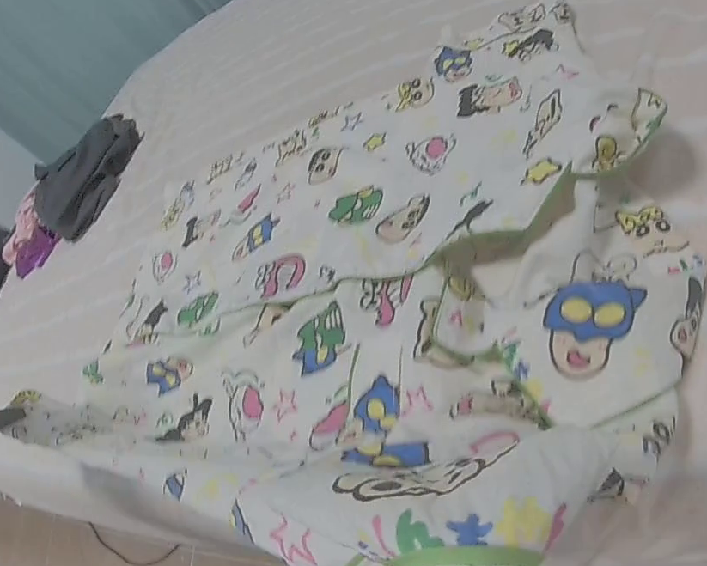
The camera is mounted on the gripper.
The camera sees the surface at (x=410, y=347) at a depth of 9.7in.
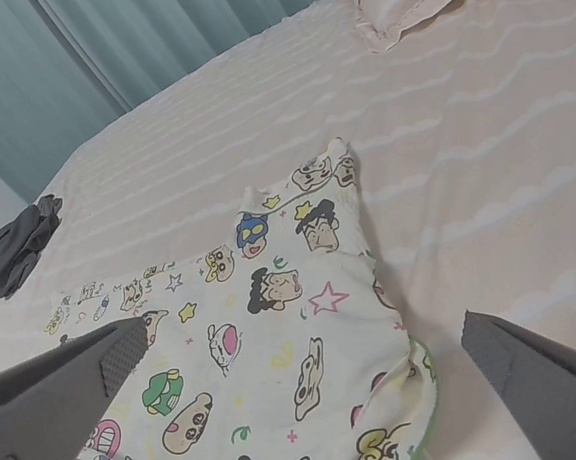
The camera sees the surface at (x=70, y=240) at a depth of 27.6in.
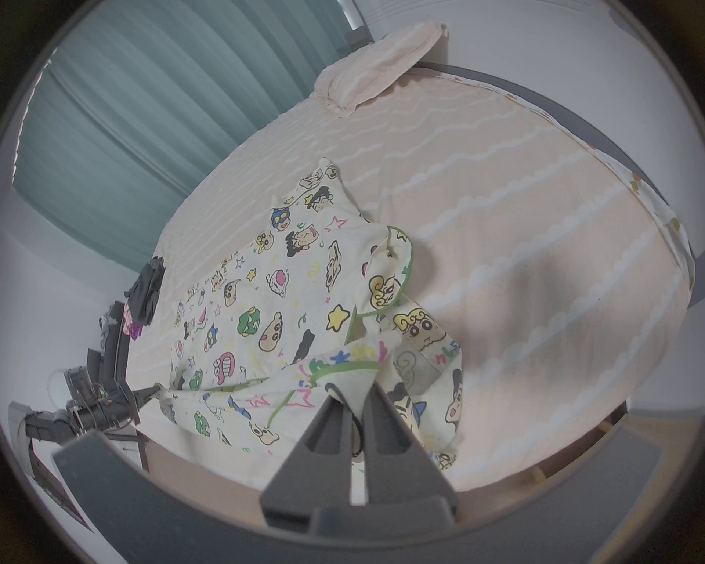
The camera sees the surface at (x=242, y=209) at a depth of 16.9in.
